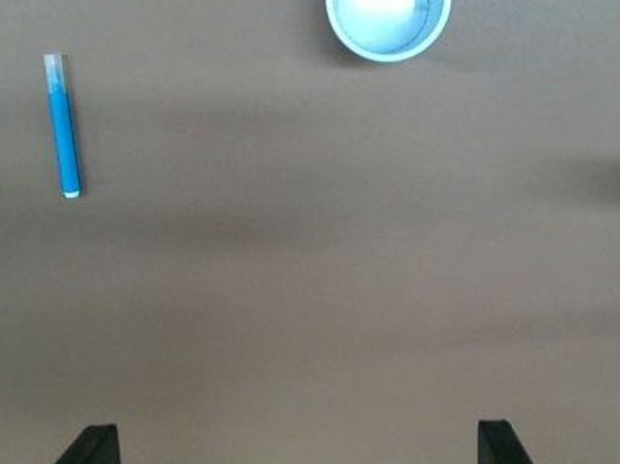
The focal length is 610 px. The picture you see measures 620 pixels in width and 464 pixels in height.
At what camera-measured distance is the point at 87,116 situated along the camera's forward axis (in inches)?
22.35

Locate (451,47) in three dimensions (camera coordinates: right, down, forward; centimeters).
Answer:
(12.5, -16.3, 52.4)

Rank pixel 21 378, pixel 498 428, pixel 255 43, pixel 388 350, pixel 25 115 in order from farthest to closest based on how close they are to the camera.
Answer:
pixel 21 378 > pixel 388 350 > pixel 25 115 > pixel 255 43 > pixel 498 428

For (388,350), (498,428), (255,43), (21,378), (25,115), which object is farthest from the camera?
(21,378)

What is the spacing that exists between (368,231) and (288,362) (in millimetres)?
165

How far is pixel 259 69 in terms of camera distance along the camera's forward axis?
54.2 cm

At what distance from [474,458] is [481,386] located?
9.0 cm

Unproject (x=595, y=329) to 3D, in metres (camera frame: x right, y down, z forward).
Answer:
(0.288, 0.099, 0.599)

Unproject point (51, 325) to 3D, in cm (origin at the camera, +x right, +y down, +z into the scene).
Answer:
(-26.6, 9.6, 64.1)

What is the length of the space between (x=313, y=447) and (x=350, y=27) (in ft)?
1.438

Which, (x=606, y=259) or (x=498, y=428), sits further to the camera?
(x=606, y=259)

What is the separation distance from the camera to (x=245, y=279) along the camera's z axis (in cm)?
60.8

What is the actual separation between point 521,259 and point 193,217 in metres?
0.320

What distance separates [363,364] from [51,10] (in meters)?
0.447

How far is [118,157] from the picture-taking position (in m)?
0.578

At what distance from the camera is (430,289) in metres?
0.598

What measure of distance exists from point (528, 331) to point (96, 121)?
1.528ft

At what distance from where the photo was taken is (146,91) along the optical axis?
556 mm

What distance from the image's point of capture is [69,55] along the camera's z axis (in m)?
0.550

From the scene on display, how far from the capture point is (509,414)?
637 mm

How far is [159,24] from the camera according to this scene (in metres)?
0.536

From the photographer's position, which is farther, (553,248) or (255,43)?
(553,248)

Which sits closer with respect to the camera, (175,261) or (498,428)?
(498,428)
